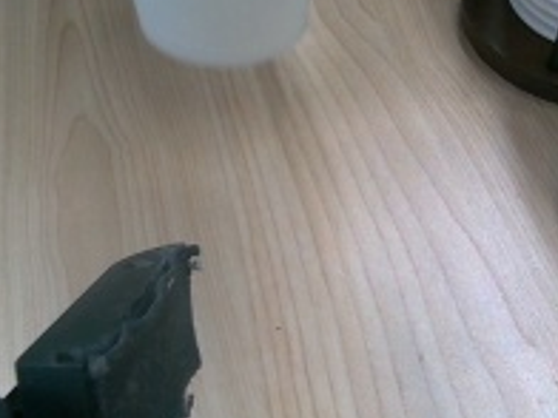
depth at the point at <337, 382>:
7 inches
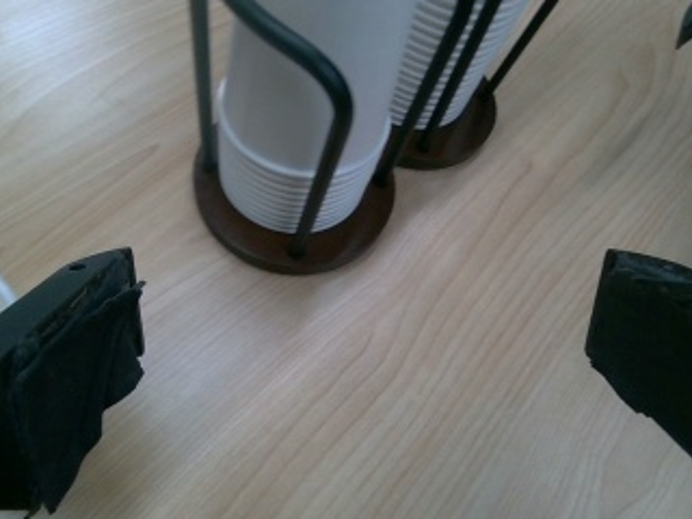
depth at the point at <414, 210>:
10 inches
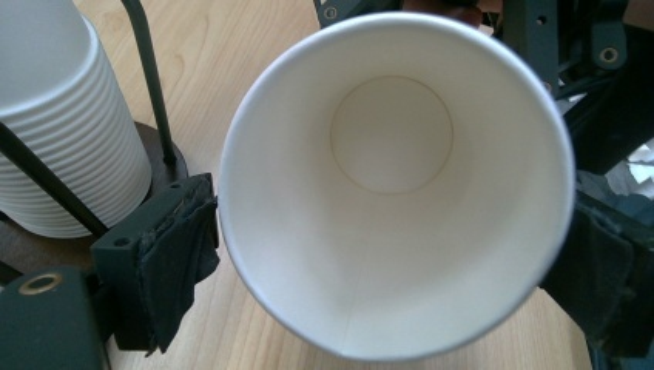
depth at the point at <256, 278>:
3 inches
